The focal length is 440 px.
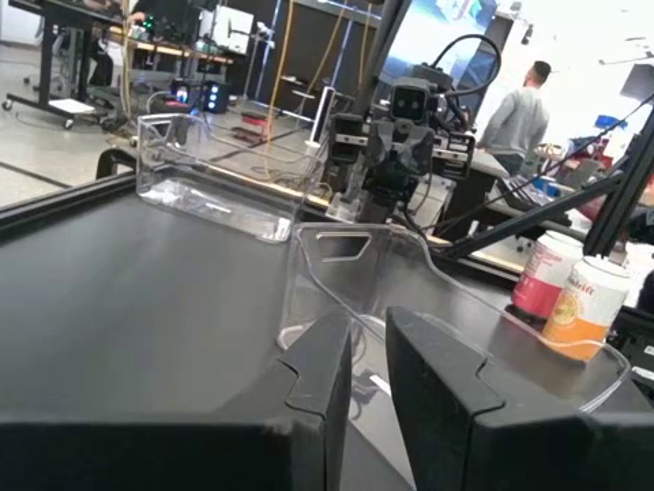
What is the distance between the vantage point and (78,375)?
0.982 feet

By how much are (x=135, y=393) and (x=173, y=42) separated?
3973 mm

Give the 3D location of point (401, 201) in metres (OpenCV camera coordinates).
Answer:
(0.123, -0.073, 0.730)

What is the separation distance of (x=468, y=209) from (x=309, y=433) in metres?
1.272

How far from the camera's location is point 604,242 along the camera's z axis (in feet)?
2.421

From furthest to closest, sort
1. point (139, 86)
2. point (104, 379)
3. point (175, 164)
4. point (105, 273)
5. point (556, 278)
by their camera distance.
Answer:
point (139, 86) → point (175, 164) → point (556, 278) → point (105, 273) → point (104, 379)

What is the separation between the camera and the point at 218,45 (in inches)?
147.44

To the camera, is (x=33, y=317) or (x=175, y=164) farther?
(x=175, y=164)

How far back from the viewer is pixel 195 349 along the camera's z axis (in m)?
0.354

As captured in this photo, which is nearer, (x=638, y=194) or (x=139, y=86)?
(x=638, y=194)

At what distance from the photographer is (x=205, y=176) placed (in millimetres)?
805

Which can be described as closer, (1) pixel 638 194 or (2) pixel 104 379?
(2) pixel 104 379

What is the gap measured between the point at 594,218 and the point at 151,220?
2.345ft

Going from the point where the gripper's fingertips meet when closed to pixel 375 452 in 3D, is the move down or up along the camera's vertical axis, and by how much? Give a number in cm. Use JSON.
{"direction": "down", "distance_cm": 12.5}

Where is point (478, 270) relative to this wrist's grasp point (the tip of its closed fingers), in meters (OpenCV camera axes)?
(0.261, 0.025, 0.678)

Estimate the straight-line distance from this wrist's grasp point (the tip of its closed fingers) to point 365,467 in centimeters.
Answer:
22.4

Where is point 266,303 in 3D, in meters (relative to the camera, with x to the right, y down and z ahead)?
(-0.062, 0.060, 0.454)

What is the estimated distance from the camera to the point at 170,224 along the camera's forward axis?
59.4cm

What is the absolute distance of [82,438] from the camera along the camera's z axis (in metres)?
0.035

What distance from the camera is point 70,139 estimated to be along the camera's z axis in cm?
393.1

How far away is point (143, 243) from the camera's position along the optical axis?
52.0cm

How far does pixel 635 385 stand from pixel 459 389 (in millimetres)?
628

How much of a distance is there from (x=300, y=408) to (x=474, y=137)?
559mm

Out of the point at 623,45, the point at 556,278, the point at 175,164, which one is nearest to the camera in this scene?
the point at 556,278

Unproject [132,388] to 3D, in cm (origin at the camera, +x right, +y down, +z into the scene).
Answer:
(-13.2, 9.7, 30.0)

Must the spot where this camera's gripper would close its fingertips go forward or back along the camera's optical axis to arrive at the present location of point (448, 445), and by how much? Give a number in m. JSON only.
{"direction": "back", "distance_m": 0.045}

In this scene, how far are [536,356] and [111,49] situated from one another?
15.589 feet
